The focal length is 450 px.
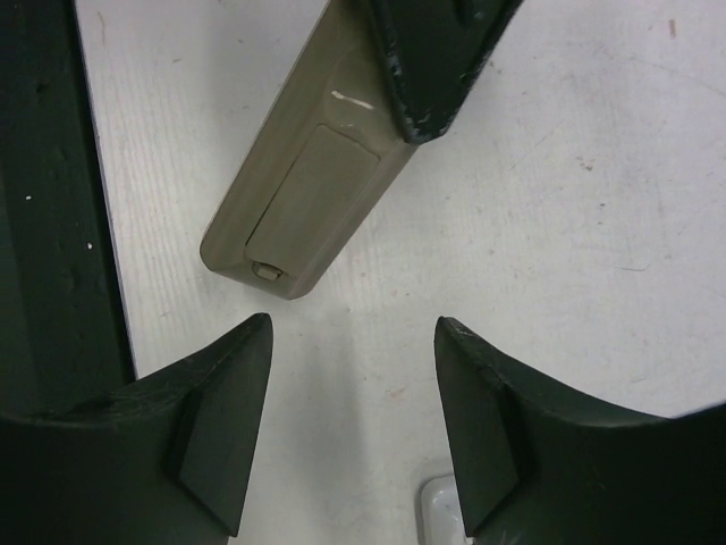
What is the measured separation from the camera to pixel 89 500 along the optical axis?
0.181ft

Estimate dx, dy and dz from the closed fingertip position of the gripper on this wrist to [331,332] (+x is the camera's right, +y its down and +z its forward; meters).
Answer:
(-0.012, 0.013, 0.084)

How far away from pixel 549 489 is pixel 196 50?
0.241 meters

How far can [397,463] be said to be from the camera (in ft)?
0.784

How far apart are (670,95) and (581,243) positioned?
0.117 metres

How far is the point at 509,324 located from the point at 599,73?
0.538ft

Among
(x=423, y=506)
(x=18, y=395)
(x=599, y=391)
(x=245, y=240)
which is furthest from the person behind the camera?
(x=599, y=391)

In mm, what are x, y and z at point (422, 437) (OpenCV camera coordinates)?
(34, 90, 242)

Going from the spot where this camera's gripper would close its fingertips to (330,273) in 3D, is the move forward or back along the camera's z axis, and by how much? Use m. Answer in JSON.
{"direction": "forward", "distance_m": 0.085}

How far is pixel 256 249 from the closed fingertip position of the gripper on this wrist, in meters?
0.045

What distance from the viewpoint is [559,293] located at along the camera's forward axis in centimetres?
26.1

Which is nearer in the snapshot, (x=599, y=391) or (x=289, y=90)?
(x=289, y=90)

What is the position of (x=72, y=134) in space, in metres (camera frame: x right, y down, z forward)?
(-0.138, -0.065, 0.211)

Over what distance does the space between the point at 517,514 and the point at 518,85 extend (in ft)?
0.807

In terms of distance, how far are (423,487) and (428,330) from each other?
8.4cm

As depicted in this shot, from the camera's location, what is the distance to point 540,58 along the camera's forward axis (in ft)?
0.862

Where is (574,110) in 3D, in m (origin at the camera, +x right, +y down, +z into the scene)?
(0.129, -0.096, 0.266)

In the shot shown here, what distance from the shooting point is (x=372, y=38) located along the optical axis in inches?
4.90

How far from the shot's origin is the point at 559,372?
0.853 feet

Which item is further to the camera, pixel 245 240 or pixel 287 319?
pixel 287 319

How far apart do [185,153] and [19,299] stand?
10.2 centimetres

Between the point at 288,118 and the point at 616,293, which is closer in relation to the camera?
the point at 288,118

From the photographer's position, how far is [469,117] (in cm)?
25.2

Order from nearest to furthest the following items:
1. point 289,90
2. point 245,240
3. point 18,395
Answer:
point 289,90, point 245,240, point 18,395

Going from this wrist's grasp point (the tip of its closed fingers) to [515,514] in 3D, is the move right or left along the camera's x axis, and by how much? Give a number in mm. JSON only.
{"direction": "right", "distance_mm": 30}

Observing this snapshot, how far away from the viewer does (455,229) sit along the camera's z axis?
249mm

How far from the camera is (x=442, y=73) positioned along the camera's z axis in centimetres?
12.3
